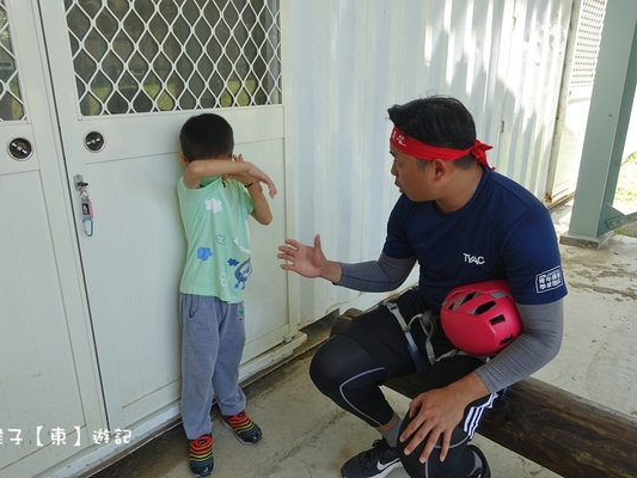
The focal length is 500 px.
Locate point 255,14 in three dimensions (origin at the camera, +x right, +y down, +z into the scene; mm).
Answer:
(-260, -921, 2060)

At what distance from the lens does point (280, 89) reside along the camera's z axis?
2.21m

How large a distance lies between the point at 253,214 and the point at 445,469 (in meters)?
1.14

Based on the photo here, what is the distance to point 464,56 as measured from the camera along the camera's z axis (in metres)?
3.34

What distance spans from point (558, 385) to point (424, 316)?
3.74ft

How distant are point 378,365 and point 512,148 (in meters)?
3.32

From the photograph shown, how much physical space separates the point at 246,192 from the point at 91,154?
0.58 metres

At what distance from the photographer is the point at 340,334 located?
73.7 inches

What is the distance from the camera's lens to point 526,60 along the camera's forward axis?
14.1ft

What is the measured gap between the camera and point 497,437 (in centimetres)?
169

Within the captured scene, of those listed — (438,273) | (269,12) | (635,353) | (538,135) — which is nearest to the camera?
(438,273)

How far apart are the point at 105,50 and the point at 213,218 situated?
0.65 metres

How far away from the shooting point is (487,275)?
161 cm

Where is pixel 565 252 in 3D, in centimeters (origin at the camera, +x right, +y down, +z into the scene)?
(208, 12, 423)

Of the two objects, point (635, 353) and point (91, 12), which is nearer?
point (91, 12)

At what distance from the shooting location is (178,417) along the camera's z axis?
7.20ft

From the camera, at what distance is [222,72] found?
2.00m

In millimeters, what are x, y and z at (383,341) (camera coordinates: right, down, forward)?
(230, 364, 1789)

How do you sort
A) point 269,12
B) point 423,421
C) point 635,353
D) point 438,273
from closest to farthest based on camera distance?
point 423,421, point 438,273, point 269,12, point 635,353

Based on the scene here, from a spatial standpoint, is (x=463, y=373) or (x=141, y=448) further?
(x=141, y=448)

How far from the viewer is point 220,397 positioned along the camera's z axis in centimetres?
213

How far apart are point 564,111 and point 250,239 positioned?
4.45 meters

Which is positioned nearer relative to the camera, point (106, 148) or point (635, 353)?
point (106, 148)
